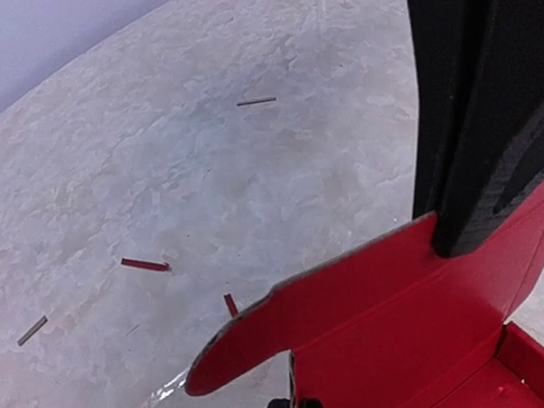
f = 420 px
Does the surface at <441, 139> or the surface at <74, 299> sit farther from the camera? surface at <74, 299>
Need depth of the surface at <157, 145> from the camera. [centimetres] Leave out the unit. 36.0
Relative to the camera, is the surface at <46, 35> nearer than the surface at <439, 218>? True or false? False
distance from camera to the surface at <48, 292> (centimetres)? Leave out the unit. 28.3
Depth reading at the surface at <331, 59> (centimetres)? Leave out the unit. 40.4
